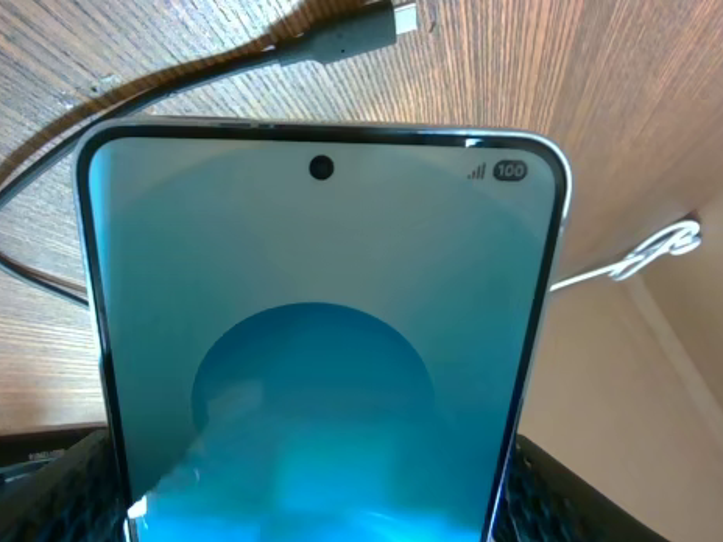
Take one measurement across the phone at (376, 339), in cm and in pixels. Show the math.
True size ≈ 6.8 cm
Edge pixels: (98, 339), (533, 339)
Apparent size = 533 − 98 = 435 px
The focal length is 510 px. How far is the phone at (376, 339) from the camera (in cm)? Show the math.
Distance = focal length × true size ÷ apparent size = 510 × 6.8 ÷ 435 = 8.0 cm
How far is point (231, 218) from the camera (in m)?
0.07
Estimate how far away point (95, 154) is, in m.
0.07
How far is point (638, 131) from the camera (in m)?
0.30
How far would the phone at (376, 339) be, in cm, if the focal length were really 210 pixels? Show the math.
Distance = focal length × true size ÷ apparent size = 210 × 6.8 ÷ 435 = 3.3 cm
